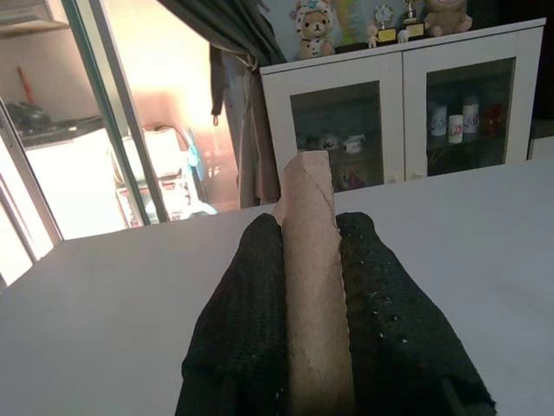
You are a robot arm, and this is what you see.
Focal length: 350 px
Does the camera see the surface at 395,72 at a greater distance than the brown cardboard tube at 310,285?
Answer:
Yes.
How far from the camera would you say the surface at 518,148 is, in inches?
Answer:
36.4 inches.
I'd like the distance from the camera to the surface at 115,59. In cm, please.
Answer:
104.6 centimeters.
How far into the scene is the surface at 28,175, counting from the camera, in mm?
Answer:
1313 millimeters.
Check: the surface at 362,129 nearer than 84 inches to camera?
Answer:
Yes.
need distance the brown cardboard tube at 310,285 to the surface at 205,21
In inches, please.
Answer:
42.2 inches.
